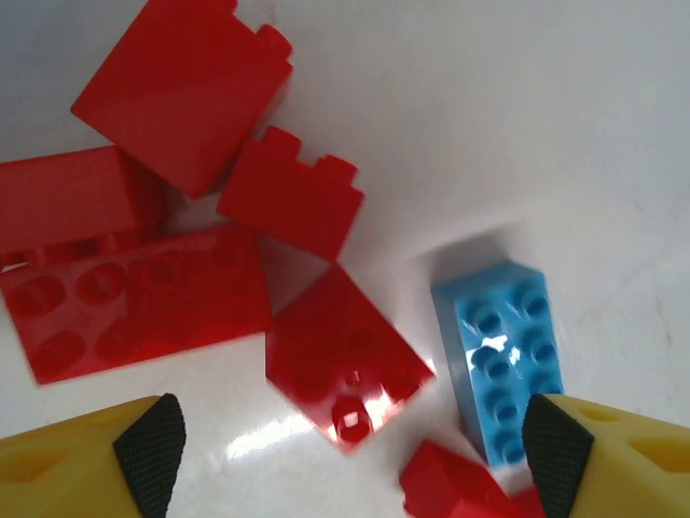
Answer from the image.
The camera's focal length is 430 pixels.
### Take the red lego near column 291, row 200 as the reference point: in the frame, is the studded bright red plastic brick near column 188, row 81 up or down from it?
Up

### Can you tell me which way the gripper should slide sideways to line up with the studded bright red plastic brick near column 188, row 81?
Left

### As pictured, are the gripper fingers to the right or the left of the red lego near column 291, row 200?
Right

